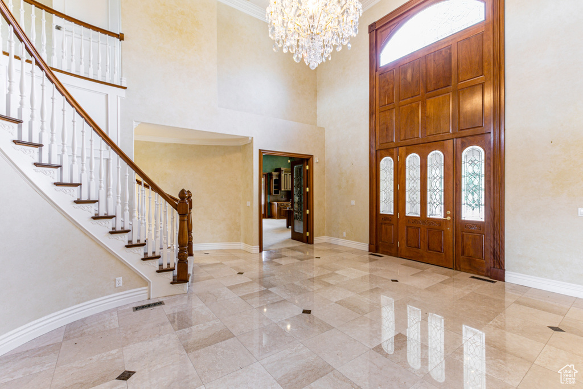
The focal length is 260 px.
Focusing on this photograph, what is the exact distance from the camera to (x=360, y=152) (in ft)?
20.9

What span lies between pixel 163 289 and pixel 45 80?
3.13m

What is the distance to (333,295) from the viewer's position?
143 inches

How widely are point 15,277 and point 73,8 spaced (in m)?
4.52

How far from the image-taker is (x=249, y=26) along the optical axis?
6215 mm

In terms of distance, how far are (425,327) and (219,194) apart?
5.27 m

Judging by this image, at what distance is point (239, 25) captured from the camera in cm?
607

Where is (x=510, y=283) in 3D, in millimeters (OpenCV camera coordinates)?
(3469, 1407, 4066)

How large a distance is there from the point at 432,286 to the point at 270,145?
4.43 m

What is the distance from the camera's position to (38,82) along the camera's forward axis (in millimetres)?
3393

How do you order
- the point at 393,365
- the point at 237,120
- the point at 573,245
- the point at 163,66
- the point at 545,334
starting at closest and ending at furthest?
the point at 393,365, the point at 545,334, the point at 573,245, the point at 163,66, the point at 237,120

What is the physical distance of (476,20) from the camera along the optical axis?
14.8ft

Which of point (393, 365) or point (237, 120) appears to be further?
point (237, 120)

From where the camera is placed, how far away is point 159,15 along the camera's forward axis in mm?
4805

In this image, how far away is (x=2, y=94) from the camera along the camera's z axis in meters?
2.45

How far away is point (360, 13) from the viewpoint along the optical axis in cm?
402

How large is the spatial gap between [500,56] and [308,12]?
318 centimetres

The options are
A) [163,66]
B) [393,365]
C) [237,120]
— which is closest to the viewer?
[393,365]

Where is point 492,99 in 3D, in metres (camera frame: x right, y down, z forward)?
(3.31, -1.57, 4.23)

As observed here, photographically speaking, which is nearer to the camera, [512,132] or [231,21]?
[512,132]

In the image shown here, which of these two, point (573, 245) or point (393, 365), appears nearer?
point (393, 365)

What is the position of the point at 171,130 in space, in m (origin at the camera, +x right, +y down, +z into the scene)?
(-2.47, -1.31, 5.26)

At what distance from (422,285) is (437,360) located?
77.1 inches
